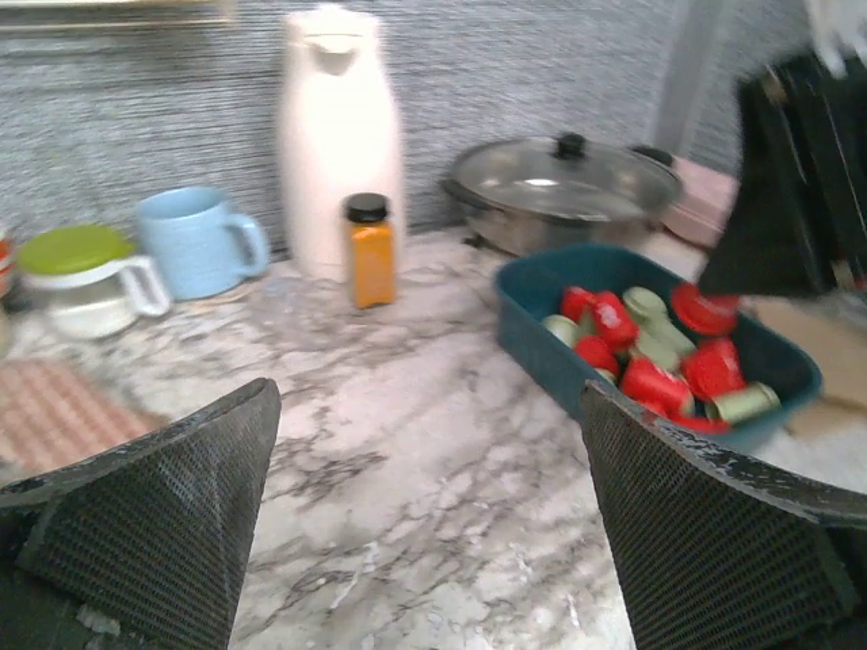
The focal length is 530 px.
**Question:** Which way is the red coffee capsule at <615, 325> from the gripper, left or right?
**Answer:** Right

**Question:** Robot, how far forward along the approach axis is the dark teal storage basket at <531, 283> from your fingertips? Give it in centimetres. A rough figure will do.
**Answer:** Roughly 28 centimetres

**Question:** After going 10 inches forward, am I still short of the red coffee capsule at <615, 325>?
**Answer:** No

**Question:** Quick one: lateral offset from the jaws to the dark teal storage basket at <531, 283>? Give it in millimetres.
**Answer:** Right: 101 millimetres

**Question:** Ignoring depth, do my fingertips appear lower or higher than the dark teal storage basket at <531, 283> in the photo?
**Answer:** Lower

